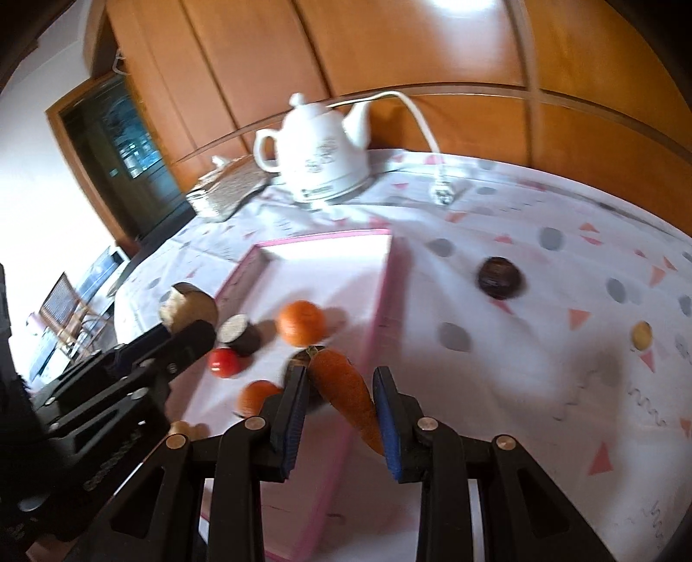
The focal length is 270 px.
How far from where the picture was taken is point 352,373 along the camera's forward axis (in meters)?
0.112

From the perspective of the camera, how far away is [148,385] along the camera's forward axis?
8.5 cm

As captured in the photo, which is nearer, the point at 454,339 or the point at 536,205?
the point at 454,339

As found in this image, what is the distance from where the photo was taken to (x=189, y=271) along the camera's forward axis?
435mm

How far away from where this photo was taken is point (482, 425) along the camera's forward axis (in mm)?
147

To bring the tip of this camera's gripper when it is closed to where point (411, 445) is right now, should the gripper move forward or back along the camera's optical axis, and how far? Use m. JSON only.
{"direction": "back", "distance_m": 0.059}

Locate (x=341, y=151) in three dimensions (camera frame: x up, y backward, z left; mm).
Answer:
(231, -361, -2)

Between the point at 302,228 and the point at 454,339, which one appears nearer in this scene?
the point at 454,339

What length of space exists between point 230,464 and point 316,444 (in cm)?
12.7

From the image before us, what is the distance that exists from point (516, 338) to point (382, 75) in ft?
1.503

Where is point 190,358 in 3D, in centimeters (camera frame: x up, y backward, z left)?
(-3.0, -12.3, 8.0)

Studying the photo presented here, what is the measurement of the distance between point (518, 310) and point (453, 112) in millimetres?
343

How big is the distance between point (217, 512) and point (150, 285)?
57.4 cm

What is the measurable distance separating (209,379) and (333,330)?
136 mm

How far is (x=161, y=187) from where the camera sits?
125.23 inches

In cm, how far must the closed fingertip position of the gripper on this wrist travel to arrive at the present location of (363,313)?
11.5

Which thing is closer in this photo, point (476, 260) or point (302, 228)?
point (476, 260)

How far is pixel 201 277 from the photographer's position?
398 mm

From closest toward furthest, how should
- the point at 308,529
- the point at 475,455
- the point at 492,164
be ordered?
the point at 475,455
the point at 308,529
the point at 492,164

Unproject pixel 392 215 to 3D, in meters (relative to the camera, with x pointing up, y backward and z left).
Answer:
(0.109, -0.318, -0.066)

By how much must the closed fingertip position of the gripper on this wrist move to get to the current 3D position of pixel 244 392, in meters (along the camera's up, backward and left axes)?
(-0.028, -0.045, 0.070)

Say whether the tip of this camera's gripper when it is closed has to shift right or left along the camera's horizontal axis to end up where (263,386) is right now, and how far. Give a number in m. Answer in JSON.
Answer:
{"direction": "left", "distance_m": 0.056}

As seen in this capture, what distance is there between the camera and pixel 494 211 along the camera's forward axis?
0.949ft

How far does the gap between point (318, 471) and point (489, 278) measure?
0.673 ft

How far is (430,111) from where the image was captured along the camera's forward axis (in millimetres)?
346

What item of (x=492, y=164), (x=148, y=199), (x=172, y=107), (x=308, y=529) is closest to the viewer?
(x=308, y=529)

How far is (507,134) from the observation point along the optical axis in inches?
11.59
